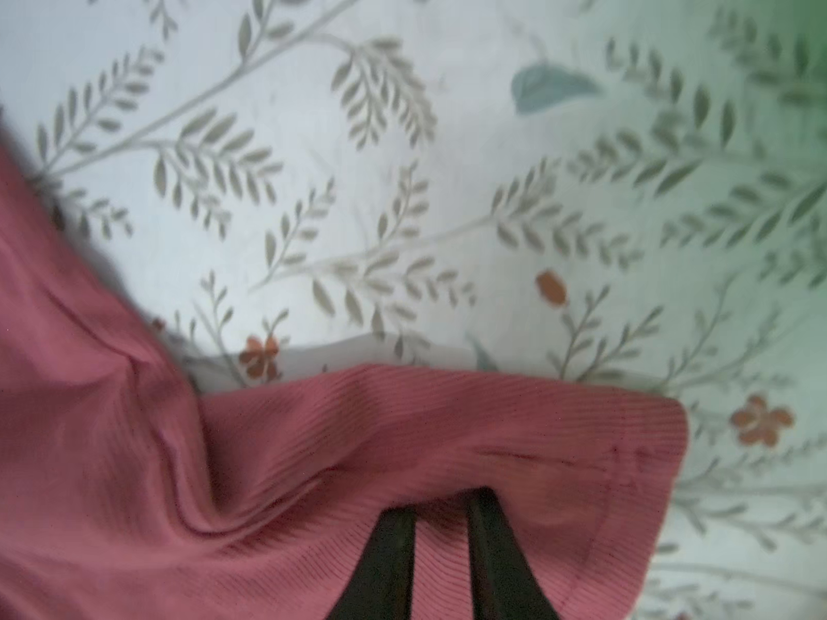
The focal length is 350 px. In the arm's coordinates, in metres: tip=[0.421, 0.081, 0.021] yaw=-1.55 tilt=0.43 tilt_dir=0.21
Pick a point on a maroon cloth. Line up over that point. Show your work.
Maroon cloth: at (141, 500)
Spot straight below the gripper: (443, 502)
Offset right in the picture ≈ -0.086 m
Offset up in the picture ≈ -0.001 m
Picture right, in the arm's axes = (cos(yaw), sin(yaw)) = (cos(-1.55), sin(-1.55)) = (0.021, -1.000)
Picture up, in the arm's axes = (-sin(yaw), cos(yaw)) = (1.000, 0.021)
Move = offset right * picture right + offset up * picture up = -0.086 * (0.021, -1.000) + (-0.001) * (1.000, 0.021) = (-0.003, 0.086) m
Goal = tip + move = (0.421, 0.081) + (-0.003, 0.086) = (0.418, 0.167) m
Distance to move = sqrt((-0.003)^2 + 0.086^2) = 0.086 m
Lined up before the move (within 0.02 m)? 0.086 >= 0.02, so no
